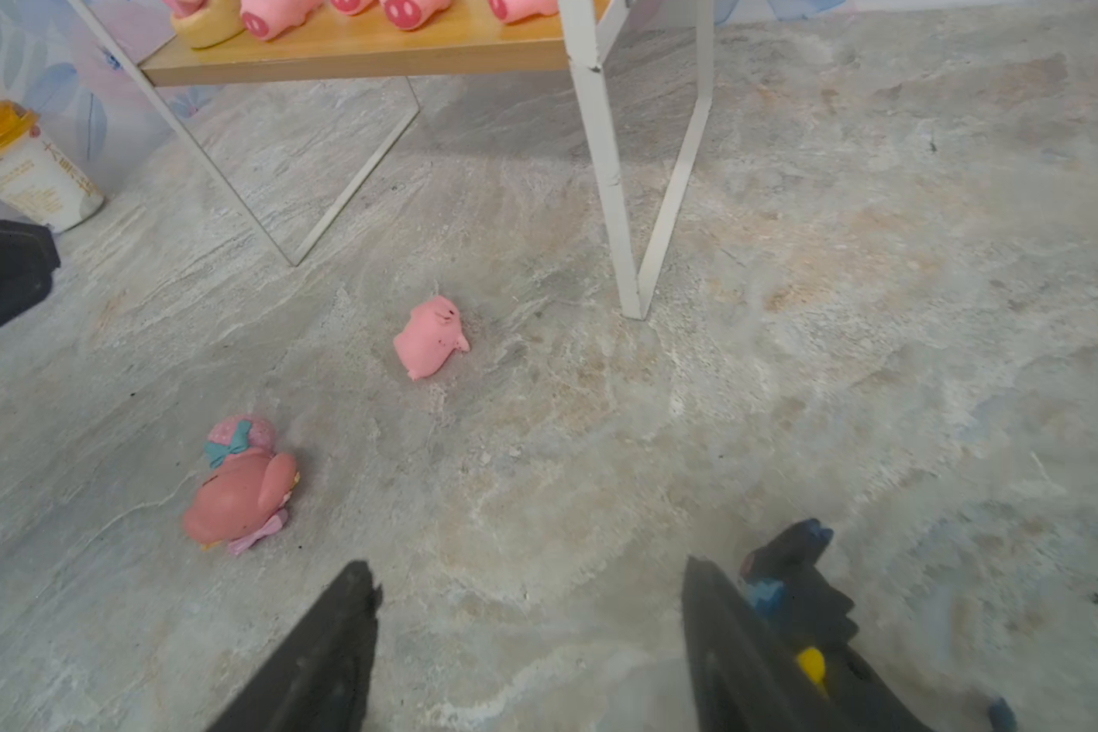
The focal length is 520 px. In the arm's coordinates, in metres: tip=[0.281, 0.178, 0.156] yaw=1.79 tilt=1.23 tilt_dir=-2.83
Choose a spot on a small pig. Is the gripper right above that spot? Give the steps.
Small pig: at (430, 339)
Spot straight below the gripper: (637, 710)
Error right in the picture ≈ -0.095 m
Error up in the picture ≈ 0.161 m
Picture right, in the arm's axes = (cos(yaw), sin(yaw)) = (cos(1.79), sin(1.79)) = (-0.217, 0.976)
Picture up, in the arm's axes = (-sin(yaw), cos(yaw)) = (-0.976, -0.217)
Move = error right · picture right + error up · picture up = -0.095 · (-0.217, 0.976) + 0.161 · (-0.976, -0.217) = (-0.137, -0.128) m
Target = tip + move = (0.281, 0.178) + (-0.137, -0.128) = (0.144, 0.050) m
Distance to move = √((-0.137)² + (-0.128)²) = 0.187 m
Lined up (within 0.02 m)? 0.187 ≥ 0.02, so no
